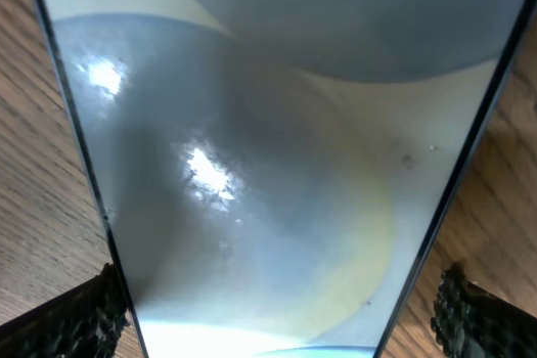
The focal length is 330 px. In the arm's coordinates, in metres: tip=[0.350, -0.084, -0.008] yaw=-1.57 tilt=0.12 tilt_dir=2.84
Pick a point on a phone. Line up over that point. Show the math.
Phone: pixel (278, 108)
Where the gripper would land: (281, 291)
Error right in the image: about -0.001 m
Error up in the image: about 0.055 m
Image right, in the arm's axes = (cos(yaw), sin(yaw)) = (cos(-1.57), sin(-1.57)) = (0.001, -1.000)
Image up, in the arm's axes = (-sin(yaw), cos(yaw)) = (1.000, 0.001)
Move = error right * image right + error up * image up = -0.001 * (0.001, -1.000) + 0.055 * (1.000, 0.001) = (0.055, 0.001) m
Target = tip + move = (0.350, -0.084) + (0.055, 0.001) = (0.405, -0.083) m
Length of the move = sqrt(0.055^2 + 0.001^2) = 0.055 m
Lined up to begin with (within 0.02 m)? 0.055 >= 0.02, so no
